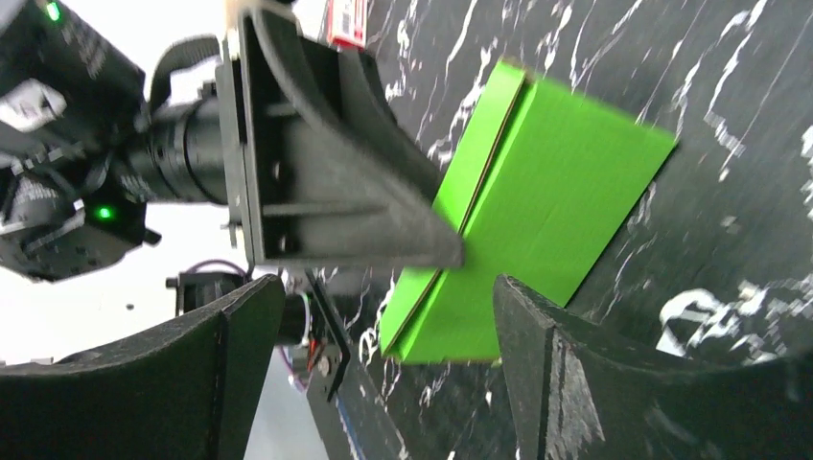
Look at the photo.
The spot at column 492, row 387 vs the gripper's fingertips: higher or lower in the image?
lower
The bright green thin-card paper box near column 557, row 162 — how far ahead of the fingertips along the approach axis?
1.4 in
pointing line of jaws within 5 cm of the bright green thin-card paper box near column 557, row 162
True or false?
false
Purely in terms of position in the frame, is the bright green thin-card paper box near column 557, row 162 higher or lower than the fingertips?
higher
